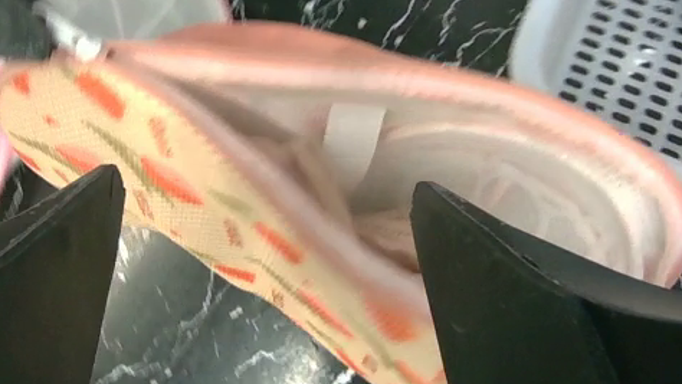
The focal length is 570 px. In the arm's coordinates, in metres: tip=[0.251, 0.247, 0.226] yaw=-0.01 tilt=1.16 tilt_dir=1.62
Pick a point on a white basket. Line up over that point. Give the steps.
White basket: at (612, 39)
Where the gripper would land: (277, 206)
Offset right in the picture ≈ 0.187 m
Offset up in the picture ≈ 0.118 m
Picture right, in the arm's axes = (cos(yaw), sin(yaw)) = (cos(-0.01), sin(-0.01)) = (1.000, -0.010)
Picture up, in the arm's axes = (-sin(yaw), cos(yaw)) = (0.010, 1.000)
Move = offset right · picture right + offset up · picture up = 0.187 · (1.000, -0.010) + 0.118 · (0.010, 1.000) = (0.188, 0.116) m
New position = tip + move = (0.251, 0.247) + (0.188, 0.116) = (0.439, 0.363) m
Distance to move = √(0.188² + 0.116²) = 0.221 m
Lined up already (within 0.02 m)? 0.221 ≥ 0.02, so no
